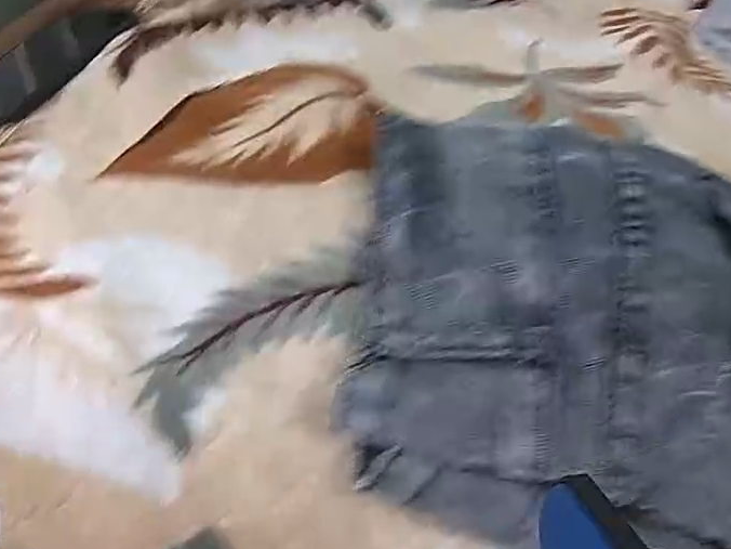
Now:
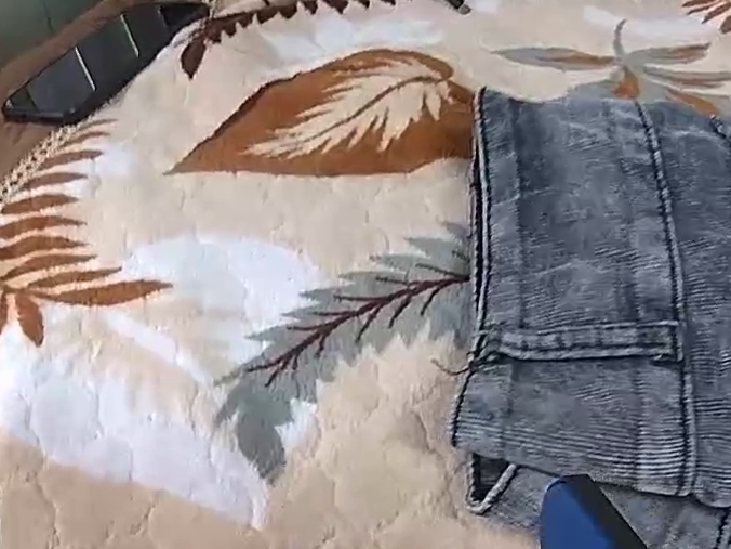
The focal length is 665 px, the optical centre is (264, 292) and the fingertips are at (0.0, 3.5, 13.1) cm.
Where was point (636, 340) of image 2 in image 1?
[508, 344]
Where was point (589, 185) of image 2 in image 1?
[477, 203]
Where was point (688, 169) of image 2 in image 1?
[570, 191]
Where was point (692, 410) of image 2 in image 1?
[558, 407]
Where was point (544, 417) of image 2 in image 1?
[422, 409]
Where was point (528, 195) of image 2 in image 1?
[420, 210]
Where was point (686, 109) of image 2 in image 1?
[579, 133]
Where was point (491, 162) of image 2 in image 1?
[387, 180]
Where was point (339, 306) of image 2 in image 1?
[245, 306]
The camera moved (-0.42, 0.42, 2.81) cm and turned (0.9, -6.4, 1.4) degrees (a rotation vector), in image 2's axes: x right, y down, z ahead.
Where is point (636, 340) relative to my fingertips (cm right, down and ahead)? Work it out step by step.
Match in image 1: (508, 344)
Lens distortion: too large to triangulate
Depth by eye ≈ 17.3 cm
Right of the camera ≈ 10.9 cm
Down from the camera ≈ 1.4 cm
From the fingertips = (right, down, depth) - fingertips = (10.9, 1.4, 17.3) - (0.0, 3.5, 13.1) = (10.9, -2.1, 4.2) cm
Is that point where the fingertips would close? no
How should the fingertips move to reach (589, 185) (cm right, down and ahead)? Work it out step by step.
Match in image 1: (477, 203)
Lens distortion: too large to triangulate
Depth by eye ≈ 21.3 cm
Right of the camera ≈ 11.5 cm
Down from the camera ≈ -3.8 cm
From the fingertips = (right, down, depth) - fingertips = (11.5, -3.8, 21.3) - (0.0, 3.5, 13.1) = (11.5, -7.3, 8.2) cm
Is that point where the fingertips would close? no
